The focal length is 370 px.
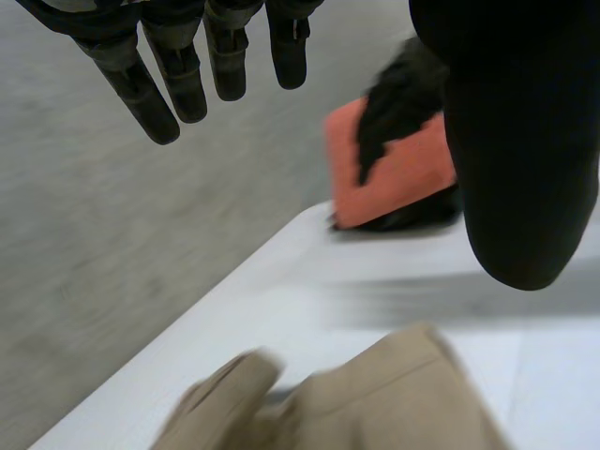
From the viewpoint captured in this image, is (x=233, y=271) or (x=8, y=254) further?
(x=233, y=271)

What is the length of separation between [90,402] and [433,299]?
0.479 meters

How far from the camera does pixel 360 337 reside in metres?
0.365

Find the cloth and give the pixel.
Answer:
(376, 403)

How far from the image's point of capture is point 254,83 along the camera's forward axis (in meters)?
0.853

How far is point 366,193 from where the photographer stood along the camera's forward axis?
1.780 feet

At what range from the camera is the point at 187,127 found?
70.8 centimetres

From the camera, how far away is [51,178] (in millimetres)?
532

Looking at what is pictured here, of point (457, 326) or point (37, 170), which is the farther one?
point (37, 170)

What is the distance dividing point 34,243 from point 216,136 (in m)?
0.382

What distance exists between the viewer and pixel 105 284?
573 millimetres

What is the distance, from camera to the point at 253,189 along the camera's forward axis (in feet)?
2.707

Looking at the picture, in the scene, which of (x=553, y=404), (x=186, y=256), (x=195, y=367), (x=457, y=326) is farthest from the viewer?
(x=186, y=256)

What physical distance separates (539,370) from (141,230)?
58.3 centimetres

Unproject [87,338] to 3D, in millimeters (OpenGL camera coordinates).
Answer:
(-319, -166, -547)

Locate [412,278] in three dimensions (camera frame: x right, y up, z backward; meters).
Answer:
(0.130, -0.059, -0.430)

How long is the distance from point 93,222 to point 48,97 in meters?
0.193

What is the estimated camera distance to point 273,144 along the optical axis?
2.898ft
